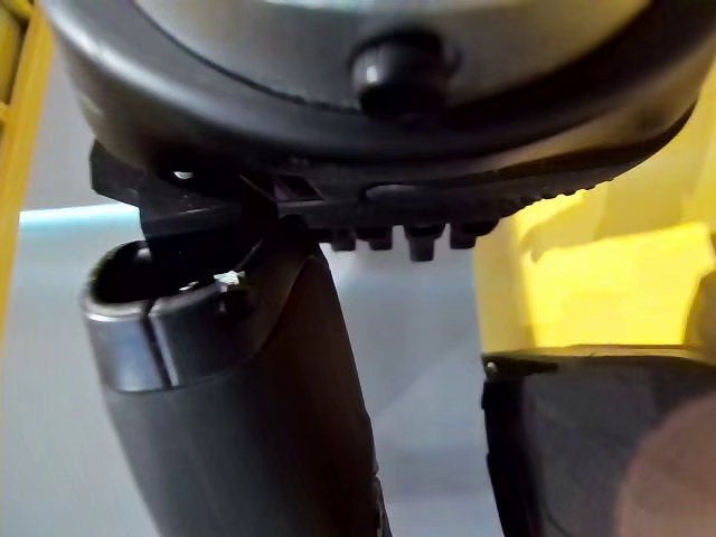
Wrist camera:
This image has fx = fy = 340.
sensor-to-spot at (592, 342) distance (mm) ... 113
camera-to-spot at (330, 319) distance (mm) ... 77
the spot at (627, 337) → the spot at (278, 62) length (mm) ... 127
camera depth of the spot at (471, 192) (mm) ... 79
depth reading for the spot at (658, 460) (mm) ... 84
the spot at (488, 355) distance to camera (mm) ... 124
